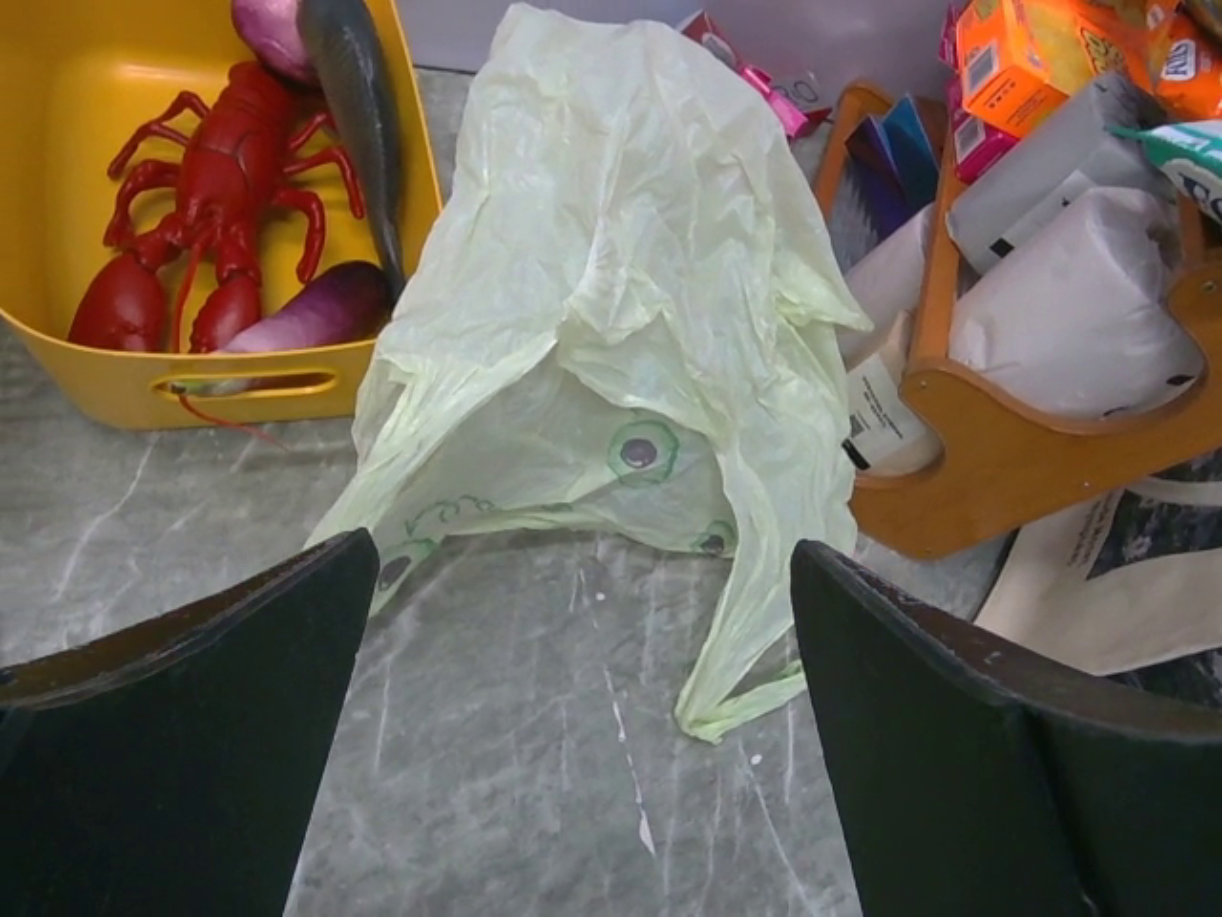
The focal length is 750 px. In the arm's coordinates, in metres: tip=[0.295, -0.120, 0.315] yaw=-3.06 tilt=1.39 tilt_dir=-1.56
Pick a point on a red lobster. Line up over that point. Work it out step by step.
Red lobster: pixel (210, 172)
Spot straight below the gripper: (383, 743)
Offset right in the image ~ -0.152 m
Offset up in the image ~ 0.290 m
Image right, in the arm's axes = (cos(yaw), sin(yaw)) = (cos(-3.06), sin(-3.06)) = (-0.997, -0.082)
Image up, in the arm's axes = (-sin(yaw), cos(yaw)) = (0.082, -0.997)
Move = offset right * image right + offset up * image up = -0.152 * (-0.997, -0.082) + 0.290 * (0.082, -0.997) = (0.175, -0.277) m
Goal = tip + move = (0.295, -0.120) + (0.175, -0.277) = (0.470, -0.397) m
Distance to move = sqrt(0.175**2 + (-0.277)**2) = 0.328 m
Already lined up (within 0.02 m)? 0.328 >= 0.02, so no
